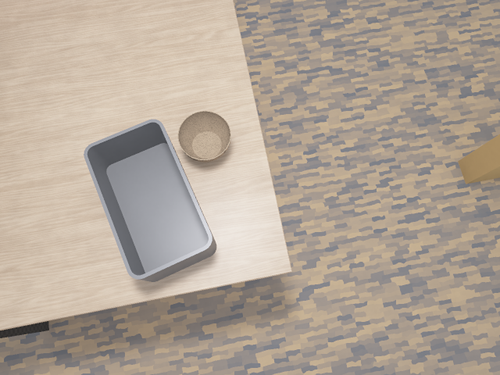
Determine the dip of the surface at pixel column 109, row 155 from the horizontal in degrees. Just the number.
90
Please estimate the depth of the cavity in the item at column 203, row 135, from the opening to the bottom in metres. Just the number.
0.067
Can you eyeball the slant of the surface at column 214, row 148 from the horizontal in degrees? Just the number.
0
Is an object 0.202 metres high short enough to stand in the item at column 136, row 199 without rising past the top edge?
No
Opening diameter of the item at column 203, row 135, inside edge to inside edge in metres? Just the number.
0.130
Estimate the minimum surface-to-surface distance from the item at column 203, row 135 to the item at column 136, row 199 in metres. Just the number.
0.016
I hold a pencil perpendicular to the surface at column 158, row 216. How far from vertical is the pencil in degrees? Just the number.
0
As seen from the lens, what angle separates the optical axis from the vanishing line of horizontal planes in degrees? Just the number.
75
